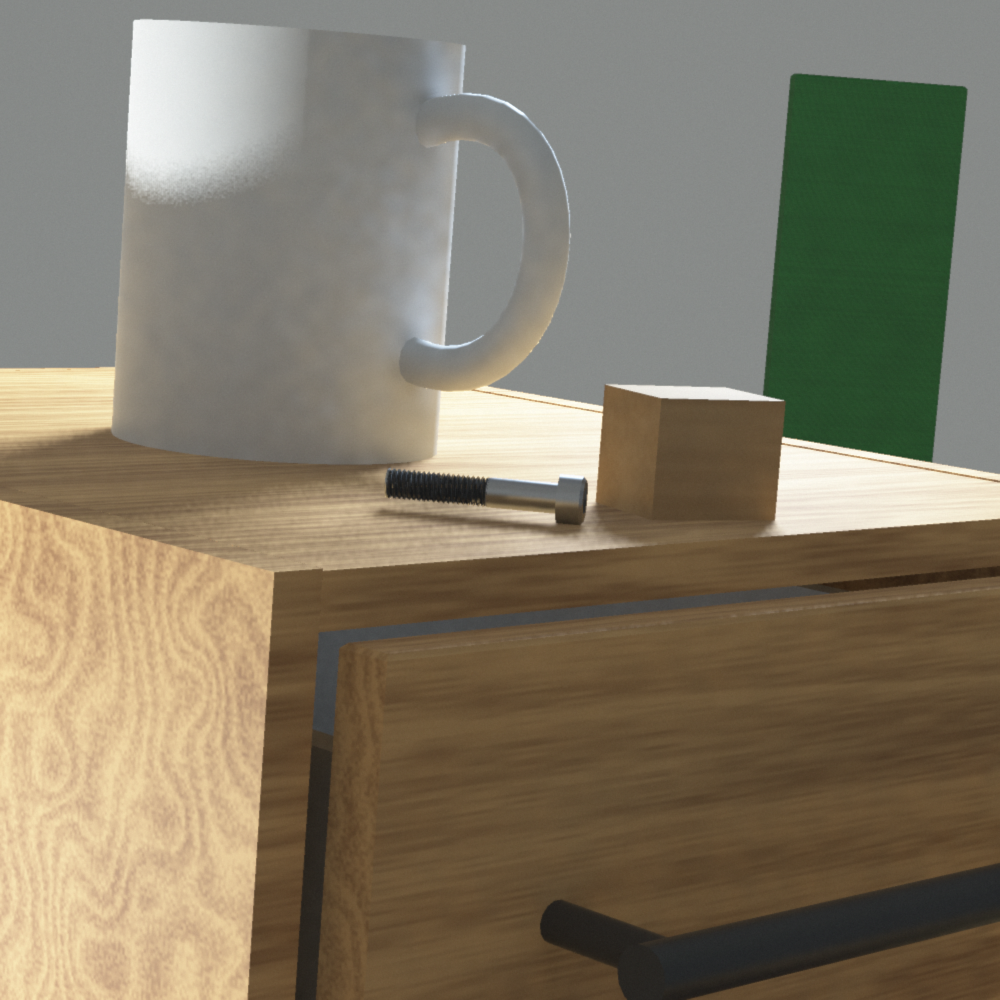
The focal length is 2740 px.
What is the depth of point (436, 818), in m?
0.46
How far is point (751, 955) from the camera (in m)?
0.46
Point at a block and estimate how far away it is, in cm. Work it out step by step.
Location: (690, 452)
Opposite edges: (600, 446), (779, 461)
Span in the image = √((779 − 600)² + (461 − 446)²) = 180 px
True span ≈ 3.6 cm
Depth = focal length × true span ÷ span in the image = 2740 × 3.6 ÷ 180 = 54.8 cm
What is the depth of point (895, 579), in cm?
66.5
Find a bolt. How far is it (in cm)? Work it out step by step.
Location: (494, 492)
Opposite edges: (385, 483), (586, 501)
Span in the image = √((586 − 385)² + (501 − 483)²) = 202 px
True span ≈ 3.9 cm
Depth = focal length × true span ÷ span in the image = 2740 × 3.9 ÷ 202 = 52.9 cm
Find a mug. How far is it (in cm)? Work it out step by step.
Location: (310, 243)
Opposite edges: (122, 235), (568, 259)
Span in the image = √((568 − 122)² + (259 − 235)²) = 447 px
True span ≈ 10.0 cm
Depth = focal length × true span ÷ span in the image = 2740 × 10.0 ÷ 447 = 61.3 cm
